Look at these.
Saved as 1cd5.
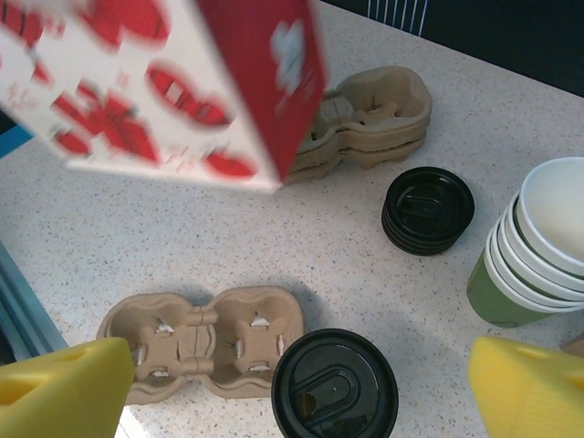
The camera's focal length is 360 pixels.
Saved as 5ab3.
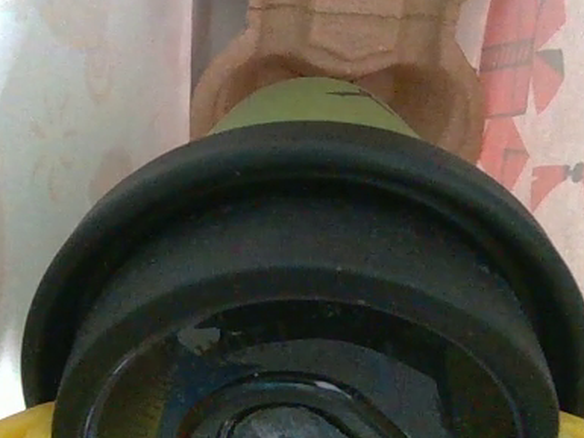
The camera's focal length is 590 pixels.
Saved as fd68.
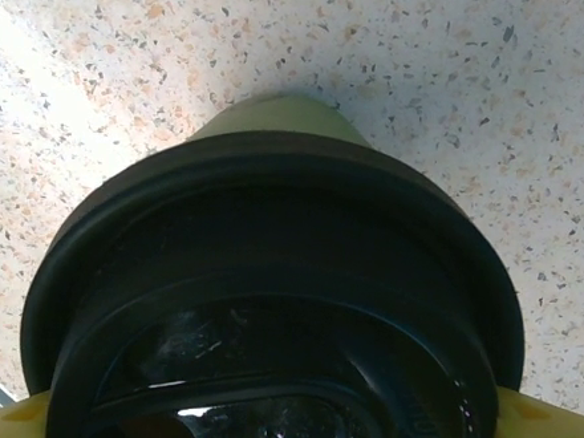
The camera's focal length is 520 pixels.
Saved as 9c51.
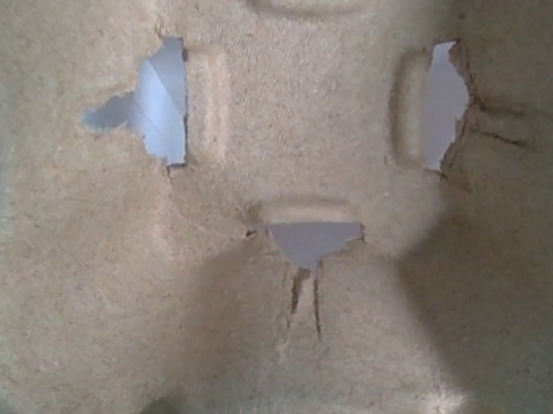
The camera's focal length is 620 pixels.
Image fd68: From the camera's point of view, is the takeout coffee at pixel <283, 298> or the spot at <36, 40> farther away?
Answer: The spot at <36, 40>.
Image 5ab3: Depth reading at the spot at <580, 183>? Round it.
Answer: Around 6 inches.
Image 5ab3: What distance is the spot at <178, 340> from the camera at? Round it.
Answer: Around 3 inches.
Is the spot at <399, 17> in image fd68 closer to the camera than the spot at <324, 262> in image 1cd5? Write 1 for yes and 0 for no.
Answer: 1
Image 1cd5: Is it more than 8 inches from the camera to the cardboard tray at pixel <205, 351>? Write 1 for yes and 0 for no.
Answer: 1
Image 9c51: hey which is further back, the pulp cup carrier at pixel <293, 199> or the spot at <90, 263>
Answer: The pulp cup carrier at pixel <293, 199>.
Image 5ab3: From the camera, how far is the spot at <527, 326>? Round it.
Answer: Around 3 inches.
